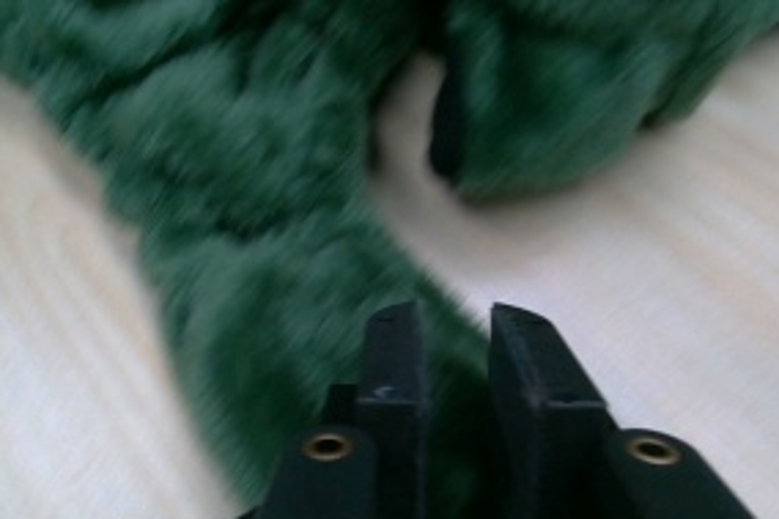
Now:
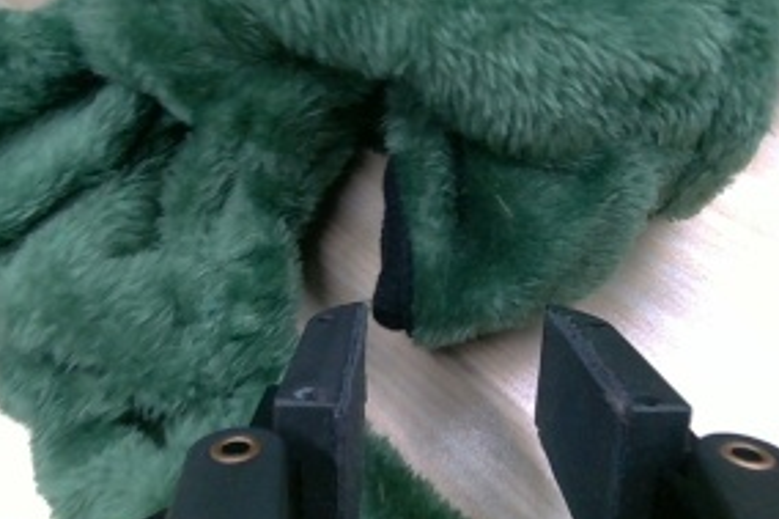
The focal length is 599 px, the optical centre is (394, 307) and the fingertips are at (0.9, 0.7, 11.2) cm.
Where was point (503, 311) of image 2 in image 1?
[528, 163]
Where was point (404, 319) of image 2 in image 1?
[451, 166]
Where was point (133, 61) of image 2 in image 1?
out of view
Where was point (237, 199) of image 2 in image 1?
[320, 64]
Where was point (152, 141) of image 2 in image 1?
[247, 18]
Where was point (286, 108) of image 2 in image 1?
out of view
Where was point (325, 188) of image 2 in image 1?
[391, 65]
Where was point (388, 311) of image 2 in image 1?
[437, 164]
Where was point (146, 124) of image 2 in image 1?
[244, 2]
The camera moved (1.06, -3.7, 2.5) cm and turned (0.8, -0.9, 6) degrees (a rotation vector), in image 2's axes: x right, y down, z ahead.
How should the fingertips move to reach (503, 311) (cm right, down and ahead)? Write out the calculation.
In image 1: (528, 163)
Lens distortion: small
Without the rotation = (528, 163) rotated by (-0.8, 0.9, -6) degrees = (522, 158)
Shift in y = 158 - 311 = -153 px
Pixels from centre = 158 - 307 = -149 px
Depth = (focal length × move down - pixels from centre × move ahead) / shift = (599 × (-3.7) - (-149) × 2.5) / (-153) = (-2216.3 - (-372.5)) / (-153) = -1843.8 / (-153) = 12.1 cm
Right of the camera = (x - centre x) × depth / focal length = (503 - 394) × 12.1 / 599 = 2.2 cm
Down from the camera = (y - centre y) × depth / focal length = (311 - 307) × 12.1 / 599 = 0.1 cm
Offset = (right, down, depth) - fingertips = (2.2, 0.1, 12.1) - (0.9, 0.7, 11.2) = (1.3, -0.6, 0.9) cm
Is that point where the fingertips would close? maybe
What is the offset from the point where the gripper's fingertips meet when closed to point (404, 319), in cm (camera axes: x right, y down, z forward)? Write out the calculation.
In image 1: (451, 166)
Lens distortion: small
Without the rotation = (451, 166) rotated by (-0.8, 0.9, -6) degrees = (446, 169)
Shift in y = 169 - 319 = -150 px
Pixels from centre = 169 - 307 = -138 px
Depth = (focal length × move down - pixels from centre × move ahead) / shift = (599 × (-3.7) - (-138) × 2.5) / (-150) = (-2216.3 - (-345)) / (-150) = -1871.3 / (-150) = 12.5 cm
Right of the camera = (x - centre x) × depth / focal length = (404 - 394) × 12.5 / 599 = 0.2 cm
Down from the camera = (y - centre y) × depth / focal length = (319 - 307) × 12.5 / 599 = 0.3 cm
Offset = (right, down, depth) - fingertips = (0.2, 0.3, 12.5) - (0.9, 0.7, 11.2) = (-0.7, -0.4, 1.3) cm
Is that point where the fingertips would close? maybe
